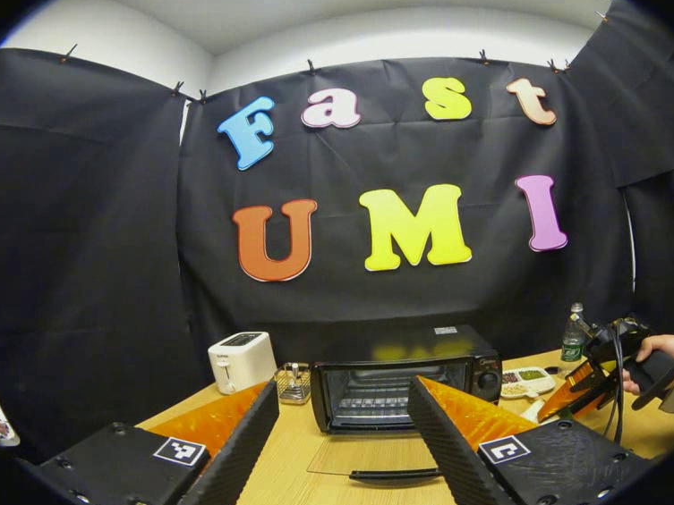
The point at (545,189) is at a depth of 76.6 cm.
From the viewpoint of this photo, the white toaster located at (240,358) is 63.4 cm away.
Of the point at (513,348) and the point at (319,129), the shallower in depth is the point at (513,348).
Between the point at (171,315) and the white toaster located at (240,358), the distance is 42.7 cm.
